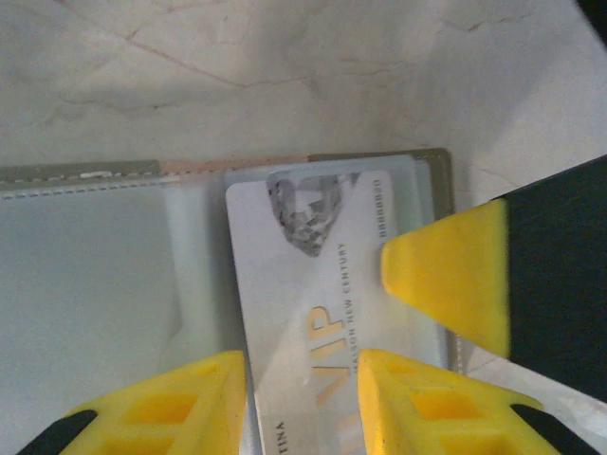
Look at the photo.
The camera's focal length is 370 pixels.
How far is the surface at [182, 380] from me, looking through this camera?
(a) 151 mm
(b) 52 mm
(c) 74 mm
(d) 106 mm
(c) 74 mm
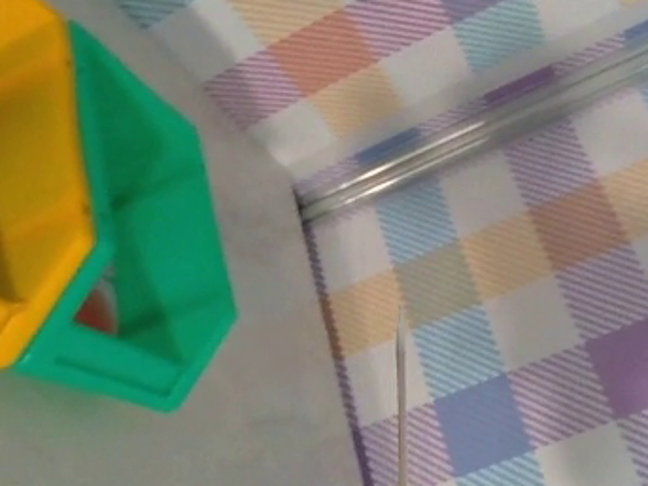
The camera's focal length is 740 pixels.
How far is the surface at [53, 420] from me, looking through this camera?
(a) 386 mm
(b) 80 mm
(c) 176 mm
(a) 386 mm
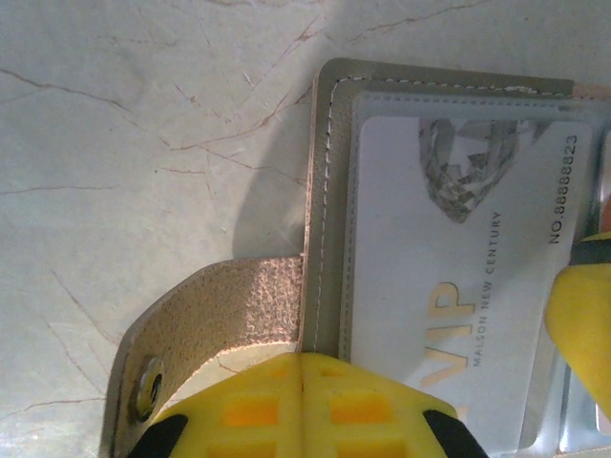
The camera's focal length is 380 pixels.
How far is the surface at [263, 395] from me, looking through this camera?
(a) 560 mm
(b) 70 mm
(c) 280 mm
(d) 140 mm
(b) 70 mm
